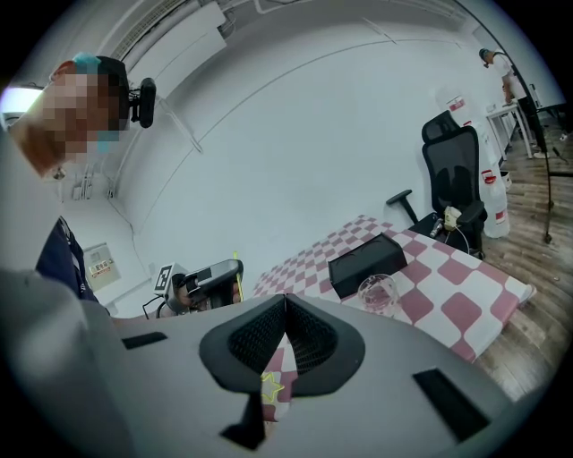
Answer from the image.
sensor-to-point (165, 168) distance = 44.6 inches
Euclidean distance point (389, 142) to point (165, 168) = 86.5 inches
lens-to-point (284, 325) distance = 3.9 inches
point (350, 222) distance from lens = 38.3 inches
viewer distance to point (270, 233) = 42.8 inches
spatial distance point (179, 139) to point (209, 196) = 31.0 inches
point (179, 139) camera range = 41.3 inches
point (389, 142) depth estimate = 32.2 inches
